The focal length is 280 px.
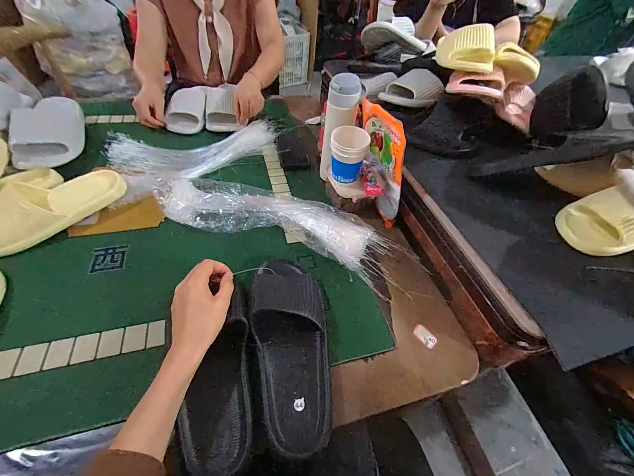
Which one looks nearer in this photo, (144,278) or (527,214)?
(527,214)

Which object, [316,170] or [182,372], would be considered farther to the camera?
[316,170]

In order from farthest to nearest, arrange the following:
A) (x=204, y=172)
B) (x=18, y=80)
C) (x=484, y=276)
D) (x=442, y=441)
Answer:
1. (x=18, y=80)
2. (x=442, y=441)
3. (x=204, y=172)
4. (x=484, y=276)

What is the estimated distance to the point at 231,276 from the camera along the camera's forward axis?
0.408m

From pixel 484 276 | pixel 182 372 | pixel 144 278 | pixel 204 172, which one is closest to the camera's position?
pixel 182 372

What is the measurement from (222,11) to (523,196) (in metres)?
1.047

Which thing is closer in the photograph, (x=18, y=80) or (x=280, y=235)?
(x=280, y=235)

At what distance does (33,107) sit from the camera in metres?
0.716

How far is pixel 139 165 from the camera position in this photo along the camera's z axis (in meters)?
0.671

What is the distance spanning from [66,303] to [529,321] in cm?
69.9

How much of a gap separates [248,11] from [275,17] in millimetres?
111

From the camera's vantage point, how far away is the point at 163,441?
0.292 meters

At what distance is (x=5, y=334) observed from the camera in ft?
1.292

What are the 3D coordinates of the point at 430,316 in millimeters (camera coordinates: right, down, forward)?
(193, 134, 474)

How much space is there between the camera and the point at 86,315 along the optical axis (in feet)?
1.583

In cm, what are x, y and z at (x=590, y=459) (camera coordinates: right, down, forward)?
(60.9, 49.2, 62.3)

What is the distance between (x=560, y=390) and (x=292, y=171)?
2.877ft

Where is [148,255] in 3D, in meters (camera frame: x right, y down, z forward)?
(-0.328, 0.033, 0.543)

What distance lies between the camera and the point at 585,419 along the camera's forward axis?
2.123 feet

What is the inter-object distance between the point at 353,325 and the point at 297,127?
641 mm

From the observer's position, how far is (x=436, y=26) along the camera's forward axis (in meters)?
1.028

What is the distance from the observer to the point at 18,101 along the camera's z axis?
0.662 m

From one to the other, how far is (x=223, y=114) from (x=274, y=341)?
0.713 metres
